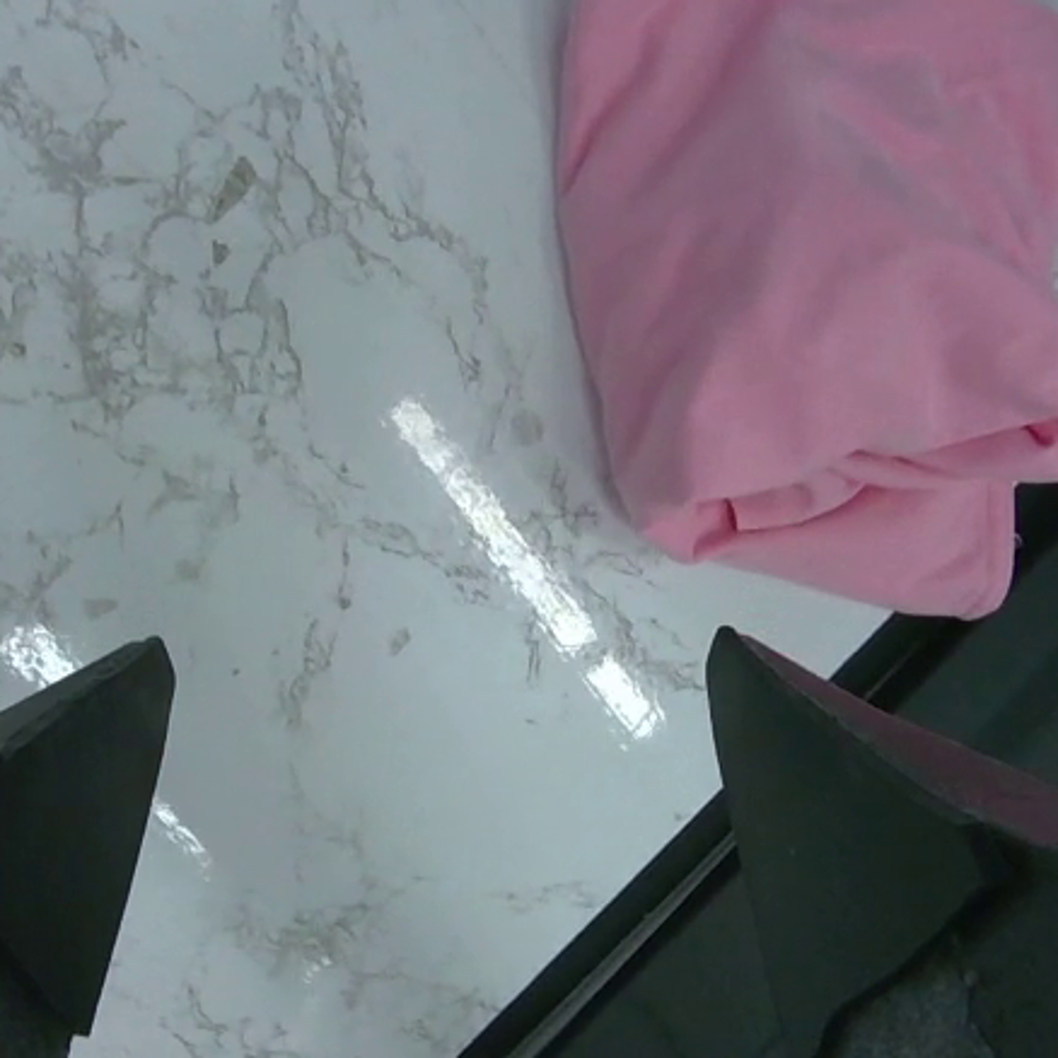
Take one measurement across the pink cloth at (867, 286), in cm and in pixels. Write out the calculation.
Physical size ≈ 16.4 cm
Edge pixels: (571, 286), (1051, 286)
Apparent size = 1051 - 571 = 480 px
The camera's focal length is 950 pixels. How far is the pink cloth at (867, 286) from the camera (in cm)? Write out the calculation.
Depth = focal length * physical size / apparent size = 950 * 16.4 / 480 = 32.5 cm
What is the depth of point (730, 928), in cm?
39.0
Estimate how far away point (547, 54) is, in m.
0.355
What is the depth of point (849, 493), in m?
0.370
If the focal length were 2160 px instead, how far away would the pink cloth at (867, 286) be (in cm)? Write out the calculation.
Depth = focal length * physical size / apparent size = 2160 * 16.4 / 480 = 73.8 cm
